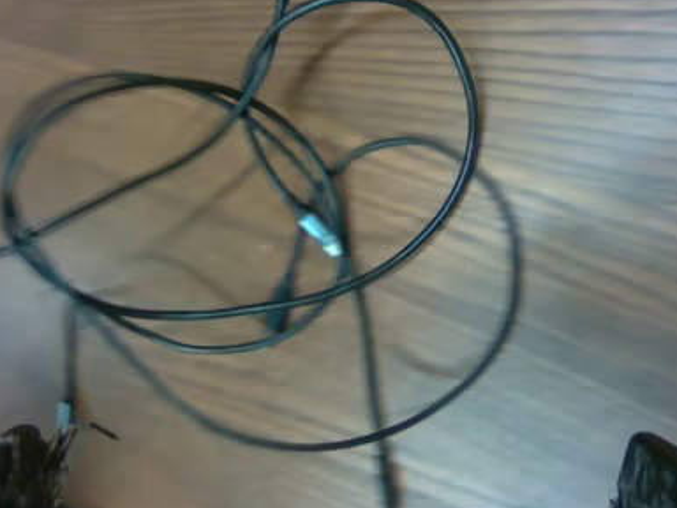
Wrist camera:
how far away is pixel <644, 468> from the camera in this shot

8.7 cm

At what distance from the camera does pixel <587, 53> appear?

25.4 cm

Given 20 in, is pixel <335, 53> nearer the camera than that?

yes

